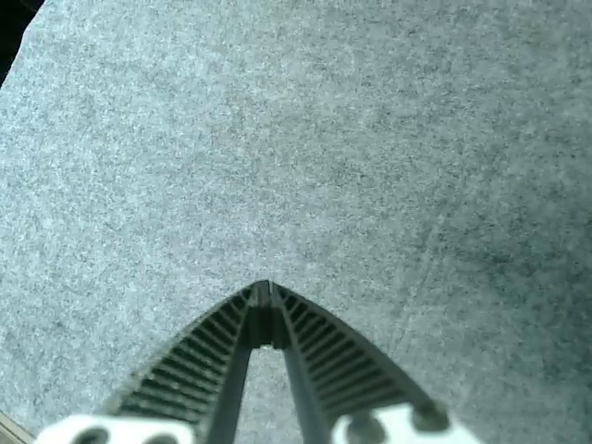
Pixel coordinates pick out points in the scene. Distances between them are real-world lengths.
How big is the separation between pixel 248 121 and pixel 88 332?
0.624 ft

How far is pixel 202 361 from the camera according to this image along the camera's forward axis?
9.5 cm

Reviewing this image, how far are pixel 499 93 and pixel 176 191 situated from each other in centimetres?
22.4

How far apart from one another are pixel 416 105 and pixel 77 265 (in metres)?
0.27

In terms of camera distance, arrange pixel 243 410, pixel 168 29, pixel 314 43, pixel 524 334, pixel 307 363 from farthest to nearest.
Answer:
1. pixel 168 29
2. pixel 314 43
3. pixel 243 410
4. pixel 524 334
5. pixel 307 363

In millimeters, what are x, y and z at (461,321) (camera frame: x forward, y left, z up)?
(243, -97, -57)

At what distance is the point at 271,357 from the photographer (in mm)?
267

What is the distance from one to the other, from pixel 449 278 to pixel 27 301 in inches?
11.98

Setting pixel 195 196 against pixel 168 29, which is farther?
pixel 168 29

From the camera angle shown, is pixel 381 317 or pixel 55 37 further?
pixel 55 37

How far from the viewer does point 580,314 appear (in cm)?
22.9

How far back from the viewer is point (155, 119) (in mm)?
318

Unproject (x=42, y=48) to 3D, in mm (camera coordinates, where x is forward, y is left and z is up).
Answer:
(359, 217, 150)

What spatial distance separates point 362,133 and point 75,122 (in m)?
0.23

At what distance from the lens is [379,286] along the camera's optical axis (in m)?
0.26

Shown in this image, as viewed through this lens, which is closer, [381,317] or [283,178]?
[381,317]

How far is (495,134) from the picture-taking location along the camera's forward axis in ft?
0.83

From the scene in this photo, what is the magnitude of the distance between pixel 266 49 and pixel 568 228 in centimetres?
22.8

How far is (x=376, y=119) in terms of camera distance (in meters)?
0.27

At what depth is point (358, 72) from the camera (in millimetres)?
284

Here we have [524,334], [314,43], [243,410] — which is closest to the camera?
[524,334]

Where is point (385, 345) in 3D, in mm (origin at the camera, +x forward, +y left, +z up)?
(252, -55, -74)

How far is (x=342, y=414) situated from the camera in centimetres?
7.9
